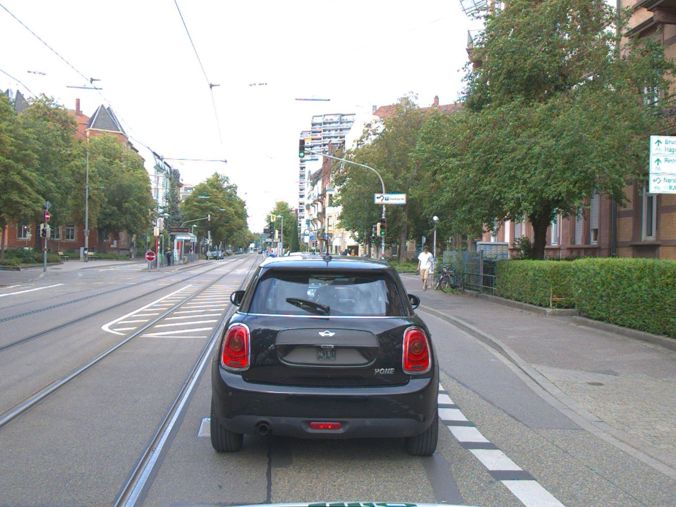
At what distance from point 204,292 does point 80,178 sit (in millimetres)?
49713

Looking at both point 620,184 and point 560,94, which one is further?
point 560,94

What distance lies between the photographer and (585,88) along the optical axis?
55.5 feet

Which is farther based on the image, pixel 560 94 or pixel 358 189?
pixel 358 189

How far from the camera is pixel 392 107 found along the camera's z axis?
184ft

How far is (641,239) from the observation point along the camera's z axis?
21894mm

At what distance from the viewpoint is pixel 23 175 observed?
5070cm

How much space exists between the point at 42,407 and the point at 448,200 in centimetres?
1463

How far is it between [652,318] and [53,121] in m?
70.6

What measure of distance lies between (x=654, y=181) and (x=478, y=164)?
8906 millimetres

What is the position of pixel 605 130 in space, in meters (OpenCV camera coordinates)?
(6.58, -2.88, 16.89)

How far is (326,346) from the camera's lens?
4.67m

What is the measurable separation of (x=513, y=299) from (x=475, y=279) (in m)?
4.73

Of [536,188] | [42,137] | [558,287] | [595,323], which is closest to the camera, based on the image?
[595,323]

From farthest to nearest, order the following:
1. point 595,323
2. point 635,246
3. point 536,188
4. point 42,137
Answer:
point 42,137
point 635,246
point 536,188
point 595,323

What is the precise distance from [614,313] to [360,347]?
370 inches

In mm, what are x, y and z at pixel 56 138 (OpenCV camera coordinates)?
(-25226, -9838, 60696)

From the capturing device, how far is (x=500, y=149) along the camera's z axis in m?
18.1

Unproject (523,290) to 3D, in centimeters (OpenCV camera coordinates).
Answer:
(484, 90, 1787)

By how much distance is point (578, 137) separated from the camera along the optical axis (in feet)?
51.2

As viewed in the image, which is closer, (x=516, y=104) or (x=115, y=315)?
(x=115, y=315)

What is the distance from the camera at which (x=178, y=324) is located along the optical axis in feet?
46.0

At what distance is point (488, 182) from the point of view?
58.4 feet
